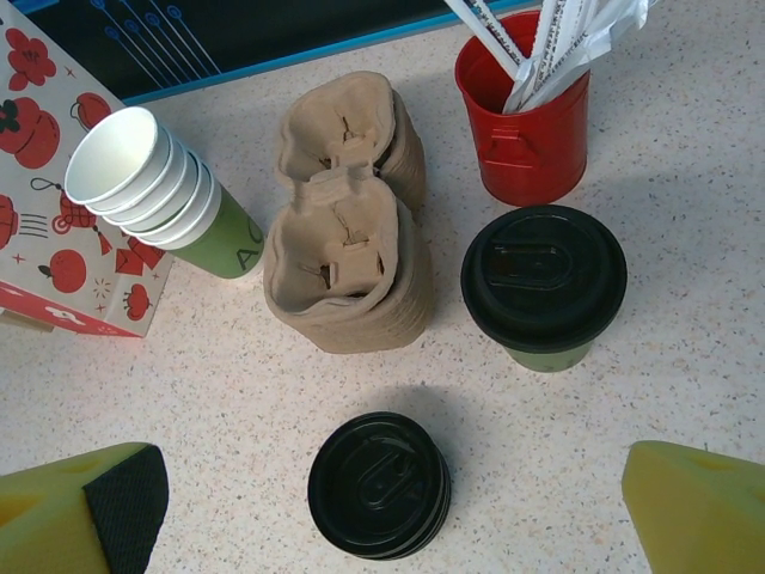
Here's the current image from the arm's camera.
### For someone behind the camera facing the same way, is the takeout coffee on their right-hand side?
yes

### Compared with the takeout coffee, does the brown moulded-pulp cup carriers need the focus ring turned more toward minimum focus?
no

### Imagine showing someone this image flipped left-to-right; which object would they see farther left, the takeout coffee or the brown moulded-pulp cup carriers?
the takeout coffee

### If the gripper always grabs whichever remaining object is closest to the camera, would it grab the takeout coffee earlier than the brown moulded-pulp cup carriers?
yes

